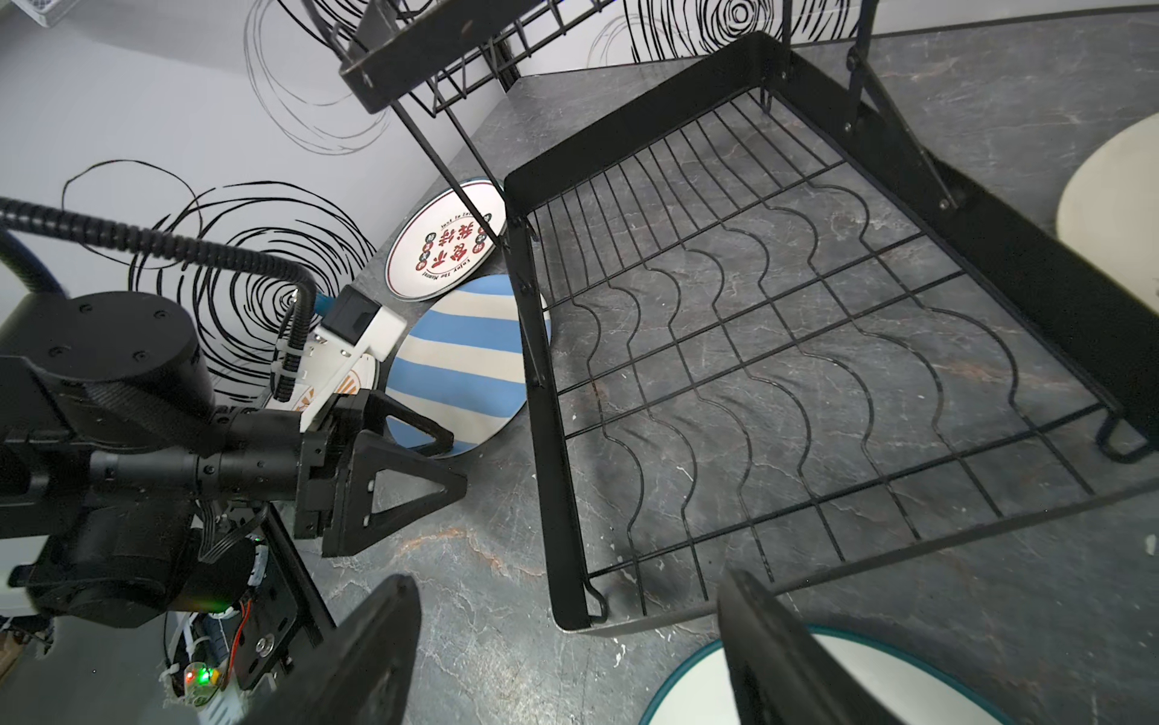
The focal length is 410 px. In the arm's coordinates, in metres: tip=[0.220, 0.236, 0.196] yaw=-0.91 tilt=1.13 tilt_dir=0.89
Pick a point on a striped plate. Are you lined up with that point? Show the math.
Striped plate: pixel (456, 371)
Spot straight below the gripper: (703, 633)
Gap right in the picture ≈ -0.208 m
Gap up in the picture ≈ 0.225 m
Picture right, in the arm's axes = (cos(yaw), sin(yaw)) = (cos(-0.91), sin(-0.91)) = (0.614, -0.790)
Picture up, in the arm's axes = (-sin(yaw), cos(yaw)) = (0.790, 0.614)
Move = gap right × picture right + gap up × picture up = -0.208 × (0.614, -0.790) + 0.225 × (0.790, 0.614) = (0.050, 0.302) m
Target = tip + move = (0.220, 0.236) + (0.050, 0.302) = (0.270, 0.538) m
Distance to move = √(0.050² + 0.302²) = 0.306 m
Lined up (within 0.02 m)? 0.306 ≥ 0.02, so no
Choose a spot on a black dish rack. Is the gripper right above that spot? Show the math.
Black dish rack: pixel (839, 379)
Spot straight below the gripper: (703, 633)
Gap right in the picture ≈ 0.111 m
Gap up in the picture ≈ 0.124 m
Picture right, in the arm's axes = (cos(yaw), sin(yaw)) = (cos(-0.91), sin(-0.91)) = (0.614, -0.790)
Picture up, in the arm's axes = (-sin(yaw), cos(yaw)) = (0.790, 0.614)
Move = gap right × picture right + gap up × picture up = 0.111 × (0.614, -0.790) + 0.124 × (0.790, 0.614) = (0.166, -0.012) m
Target = tip + move = (0.220, 0.236) + (0.166, -0.012) = (0.386, 0.224) m
Distance to move = √(0.166² + (-0.012)²) = 0.166 m
Lined up (within 0.02 m)? 0.166 ≥ 0.02, so no
